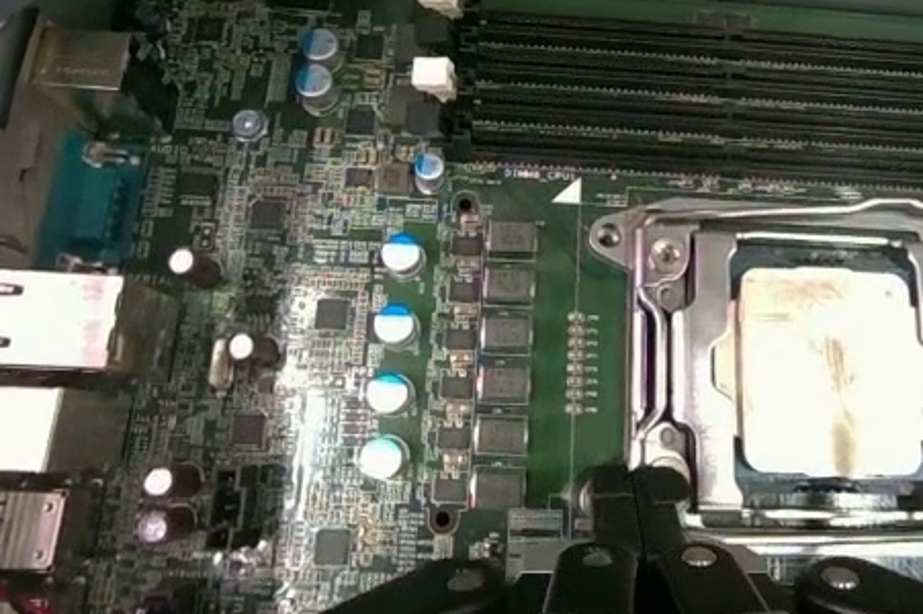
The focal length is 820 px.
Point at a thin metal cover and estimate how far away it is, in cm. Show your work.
Pixel: (836, 367)
Edges: (837, 269), (837, 477)
Size in the image = 477 − 269 = 208 px
Physical size ≈ 4.3 cm
Depth = focal length × physical size / size in the image = 820 × 4.3 / 208 = 17.0 cm
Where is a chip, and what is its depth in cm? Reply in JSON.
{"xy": [330, 541], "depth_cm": 16.0}
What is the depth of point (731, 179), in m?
0.190
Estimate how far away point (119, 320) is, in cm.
14.3
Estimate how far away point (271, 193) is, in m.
0.179
